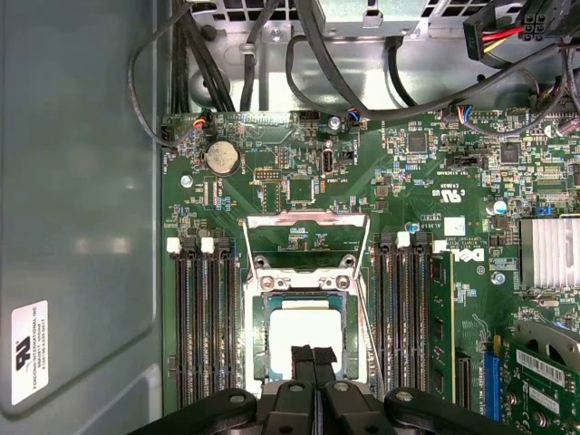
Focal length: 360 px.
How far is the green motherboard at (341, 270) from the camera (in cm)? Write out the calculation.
True span ≈ 22.5 cm
Edge pixels: (163, 270), (521, 270)
Apparent span = 521 - 163 = 358 px
Depth = focal length × true span / apparent span = 360 × 22.5 / 358 = 22.6 cm
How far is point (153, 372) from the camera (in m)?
0.22
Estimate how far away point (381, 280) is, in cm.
22.2
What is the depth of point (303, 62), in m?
0.24
